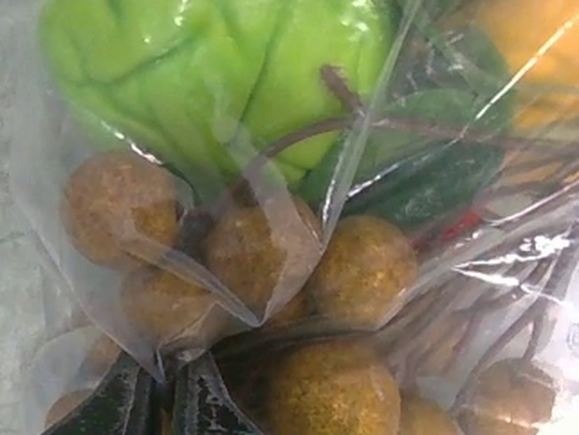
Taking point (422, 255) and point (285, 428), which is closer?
point (285, 428)

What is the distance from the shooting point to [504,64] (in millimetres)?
182

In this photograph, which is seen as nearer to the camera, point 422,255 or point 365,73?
point 365,73

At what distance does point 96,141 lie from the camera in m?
0.153

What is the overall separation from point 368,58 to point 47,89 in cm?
7.1

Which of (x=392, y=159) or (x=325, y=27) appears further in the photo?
(x=392, y=159)

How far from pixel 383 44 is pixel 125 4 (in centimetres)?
5.4

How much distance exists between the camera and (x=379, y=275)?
0.526ft

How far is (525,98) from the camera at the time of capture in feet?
0.615

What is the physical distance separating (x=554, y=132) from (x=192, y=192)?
0.100 m

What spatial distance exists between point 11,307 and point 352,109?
98 millimetres

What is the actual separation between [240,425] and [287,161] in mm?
72

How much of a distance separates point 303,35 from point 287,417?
7.9 centimetres

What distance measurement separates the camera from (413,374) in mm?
181

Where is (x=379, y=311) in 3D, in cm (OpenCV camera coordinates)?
(2.0, 2.2, 16.3)

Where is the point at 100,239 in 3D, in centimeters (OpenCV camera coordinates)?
(-4.0, 0.5, 14.5)

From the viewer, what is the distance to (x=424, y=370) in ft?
0.604

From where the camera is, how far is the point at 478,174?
0.184 metres

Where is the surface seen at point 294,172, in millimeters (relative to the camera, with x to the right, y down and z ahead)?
(1, -10, 155)

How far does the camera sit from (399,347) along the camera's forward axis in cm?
17.6

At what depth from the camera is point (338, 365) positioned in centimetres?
15.5
